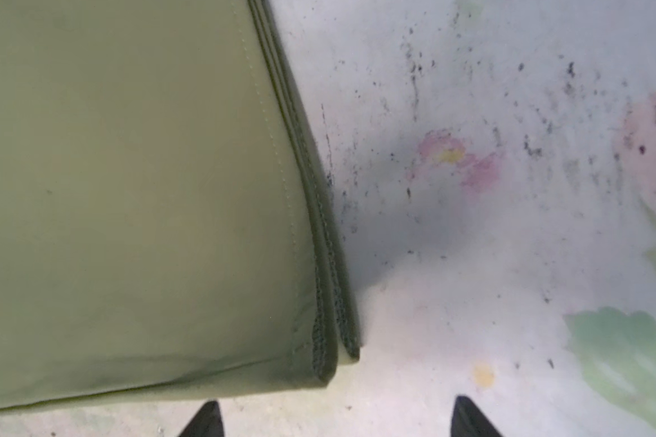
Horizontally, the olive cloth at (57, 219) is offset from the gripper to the left.
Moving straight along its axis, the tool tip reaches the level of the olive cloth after 8.4 cm.
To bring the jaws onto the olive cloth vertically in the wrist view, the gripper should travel 0.6 cm up.
